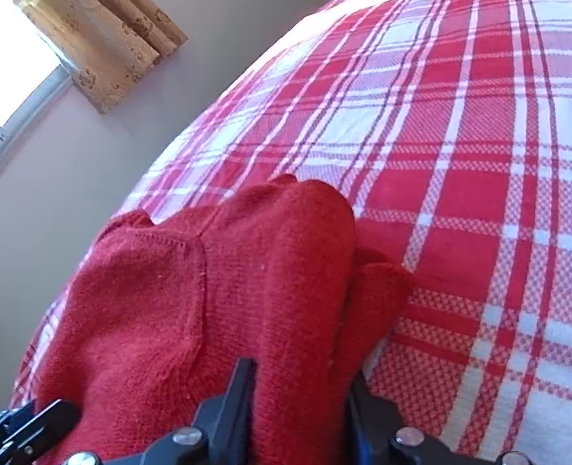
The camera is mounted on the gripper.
**Question:** What depth does the camera see the surface at <105, 256> at in meters?
**Answer:** 0.21 m

**Question:** Depth-wise, the surface at <136, 270> or the surface at <70, 430>: which comes first?
**Answer:** the surface at <70, 430>

**Question:** What distance separates the surface at <64, 160> from the surface at <112, 100> in meters?
**Answer:** 0.27 m

**Question:** Looking at this photo, would you say the surface at <474, 48> is nearer to the camera than the surface at <112, 100>?
**Answer:** yes

**Question:** Report the point-to-point distance between the surface at <136, 270> and the surface at <105, 256>. Use meters.
**Answer:** 0.04 m

